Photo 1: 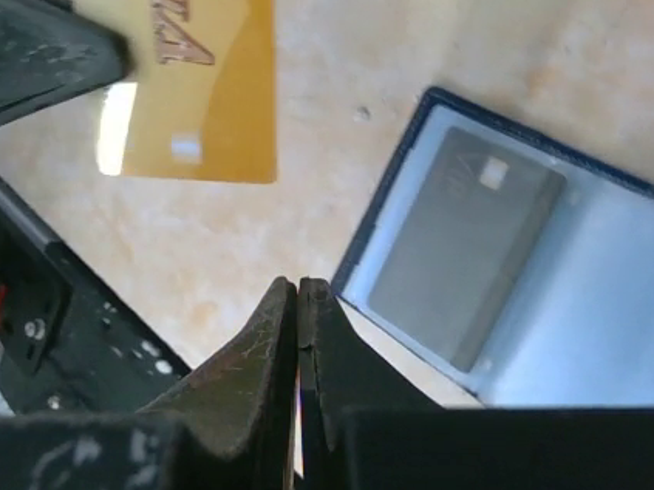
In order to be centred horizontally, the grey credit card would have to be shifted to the left.
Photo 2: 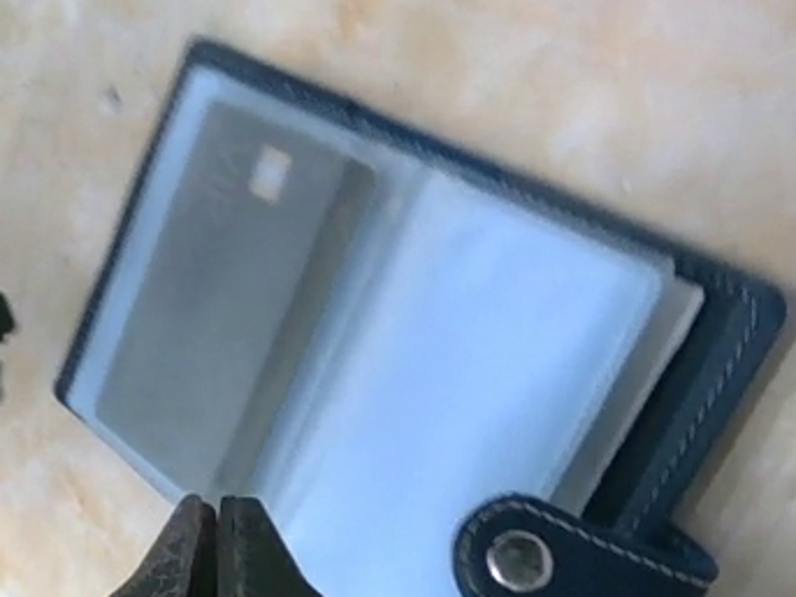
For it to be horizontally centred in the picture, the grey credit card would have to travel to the right.
